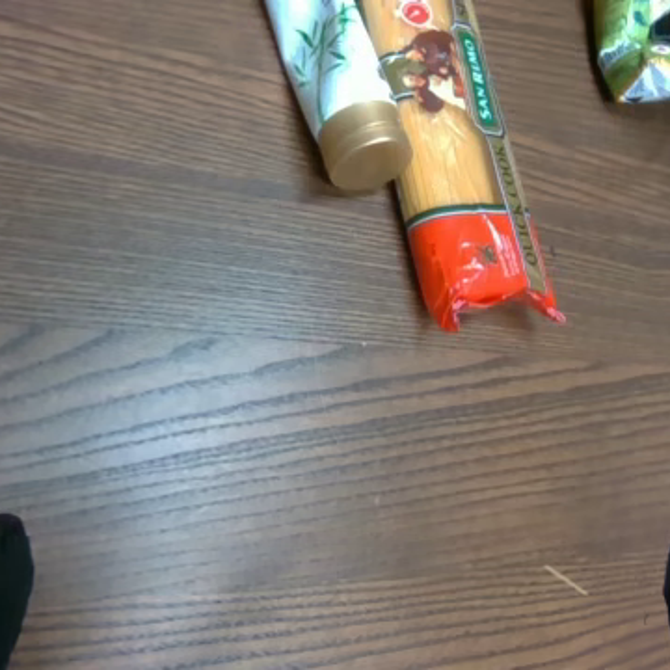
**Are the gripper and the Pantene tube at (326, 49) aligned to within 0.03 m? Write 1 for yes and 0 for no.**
0

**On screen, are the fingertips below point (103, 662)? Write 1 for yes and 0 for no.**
0.

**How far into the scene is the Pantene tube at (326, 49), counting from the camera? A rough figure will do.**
Approximately 0.33 m.

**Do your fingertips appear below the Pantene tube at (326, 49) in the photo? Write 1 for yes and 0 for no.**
1.

